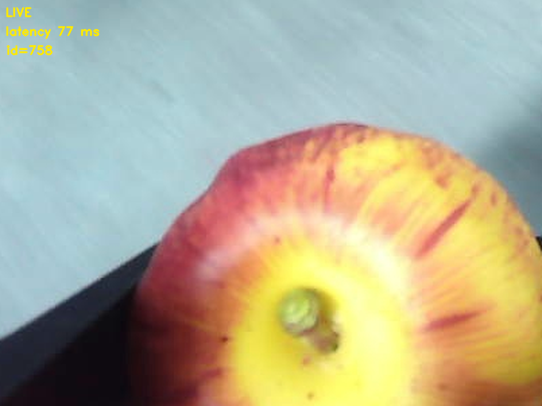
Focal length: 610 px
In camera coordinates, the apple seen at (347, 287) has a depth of 3in.
